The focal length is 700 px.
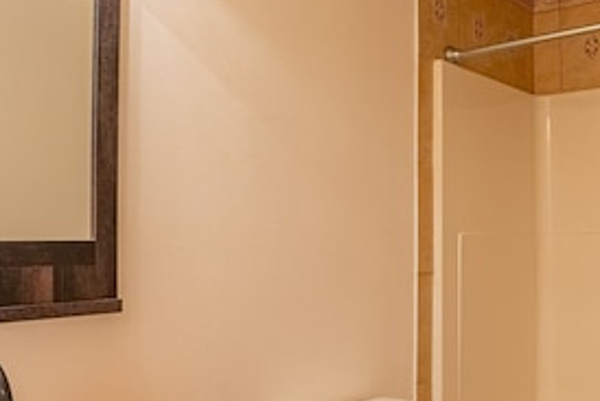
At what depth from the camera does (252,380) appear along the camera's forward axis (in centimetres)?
163

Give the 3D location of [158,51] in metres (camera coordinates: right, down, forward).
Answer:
(-0.29, -0.31, 1.48)

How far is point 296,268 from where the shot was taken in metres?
1.77

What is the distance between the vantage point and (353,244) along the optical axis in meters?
1.94

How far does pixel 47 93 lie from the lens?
1.30 meters

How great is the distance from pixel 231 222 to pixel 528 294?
4.86ft

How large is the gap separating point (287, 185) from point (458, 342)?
88 cm

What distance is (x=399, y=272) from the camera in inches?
82.7

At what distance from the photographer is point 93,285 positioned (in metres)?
1.32

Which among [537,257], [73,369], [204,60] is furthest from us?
[537,257]

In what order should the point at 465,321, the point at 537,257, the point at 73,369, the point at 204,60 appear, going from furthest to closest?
the point at 537,257, the point at 465,321, the point at 204,60, the point at 73,369

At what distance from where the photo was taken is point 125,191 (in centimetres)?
141

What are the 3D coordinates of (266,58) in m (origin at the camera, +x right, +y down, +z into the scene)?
(-0.08, -0.34, 1.71)

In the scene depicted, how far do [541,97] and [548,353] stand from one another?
1.02m

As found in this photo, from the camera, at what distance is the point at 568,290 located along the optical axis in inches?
103

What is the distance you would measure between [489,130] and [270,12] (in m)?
1.05

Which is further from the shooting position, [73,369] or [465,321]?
[465,321]

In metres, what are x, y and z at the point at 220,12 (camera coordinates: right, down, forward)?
(-0.18, -0.42, 1.61)

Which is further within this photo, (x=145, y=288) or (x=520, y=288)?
(x=520, y=288)

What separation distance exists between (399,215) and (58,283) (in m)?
1.11

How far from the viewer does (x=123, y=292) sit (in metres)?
1.40

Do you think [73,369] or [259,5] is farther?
[259,5]

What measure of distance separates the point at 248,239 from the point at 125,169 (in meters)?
0.36
